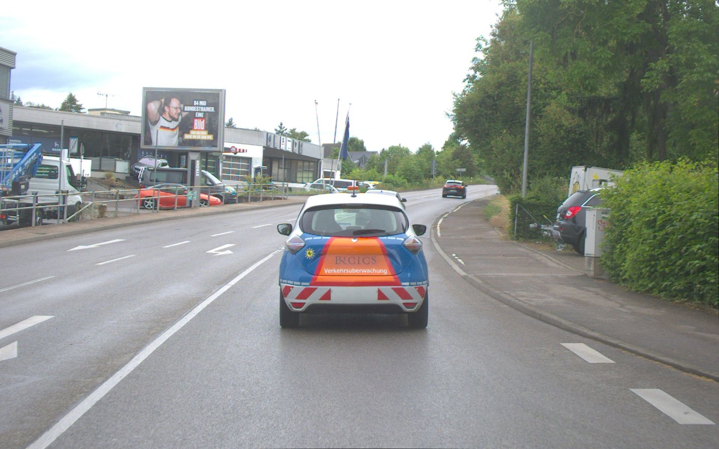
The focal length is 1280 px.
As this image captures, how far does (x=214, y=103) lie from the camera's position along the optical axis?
58181 mm

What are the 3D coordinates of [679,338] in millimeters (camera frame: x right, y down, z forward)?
(3369, 1234, 13430)

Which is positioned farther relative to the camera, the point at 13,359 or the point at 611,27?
the point at 611,27

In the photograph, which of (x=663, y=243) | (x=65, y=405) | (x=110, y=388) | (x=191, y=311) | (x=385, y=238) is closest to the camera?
(x=65, y=405)

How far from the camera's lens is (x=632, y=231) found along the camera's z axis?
842 inches

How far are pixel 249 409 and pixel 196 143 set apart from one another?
1952 inches

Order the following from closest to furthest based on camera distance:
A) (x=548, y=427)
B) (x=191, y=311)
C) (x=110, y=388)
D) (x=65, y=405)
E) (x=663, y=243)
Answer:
(x=548, y=427), (x=65, y=405), (x=110, y=388), (x=191, y=311), (x=663, y=243)

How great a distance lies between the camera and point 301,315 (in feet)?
45.0

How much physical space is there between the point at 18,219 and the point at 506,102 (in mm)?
34326

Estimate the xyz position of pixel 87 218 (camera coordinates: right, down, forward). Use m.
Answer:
(-8.22, -0.05, 39.15)

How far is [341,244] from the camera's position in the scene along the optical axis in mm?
13771

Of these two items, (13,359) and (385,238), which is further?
(385,238)

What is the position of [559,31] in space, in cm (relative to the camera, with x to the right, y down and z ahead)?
(600, -555, 3804)

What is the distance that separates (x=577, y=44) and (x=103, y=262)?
1840cm

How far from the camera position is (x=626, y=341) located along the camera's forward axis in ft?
42.6

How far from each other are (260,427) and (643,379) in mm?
3813

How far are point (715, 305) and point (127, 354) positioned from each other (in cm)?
851

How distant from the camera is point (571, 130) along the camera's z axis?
2299 inches

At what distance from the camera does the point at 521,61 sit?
62.7 meters

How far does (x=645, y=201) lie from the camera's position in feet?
65.6

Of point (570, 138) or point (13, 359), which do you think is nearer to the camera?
point (13, 359)

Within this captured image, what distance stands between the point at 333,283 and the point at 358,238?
0.56 meters

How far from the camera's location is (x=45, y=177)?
41544mm
